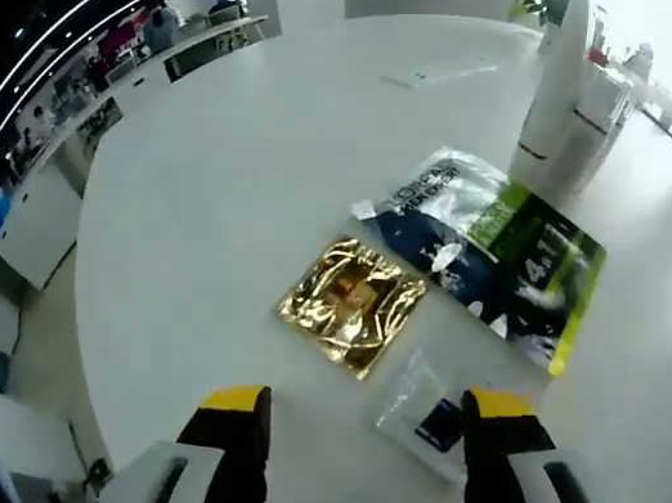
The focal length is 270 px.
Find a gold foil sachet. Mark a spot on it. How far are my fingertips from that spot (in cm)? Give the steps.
Where the fingertips would meet: pixel (363, 373), depth ≈ 12.4 cm
Gold foil sachet: pixel (354, 299), depth ≈ 14.7 cm
Ahead = object depth - fingertip depth = 14.7 - 12.4 = 2.3 cm
Right of the fingertips ≈ -0.5 cm
Down from the fingertips ≈ -3.4 cm
Distance = √(ahead² + right² + down²) = √(2.3² + (-0.5)² + (-3.4)²) = 4.1 cm
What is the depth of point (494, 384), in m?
0.121
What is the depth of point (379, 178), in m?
0.193
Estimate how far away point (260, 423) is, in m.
0.085
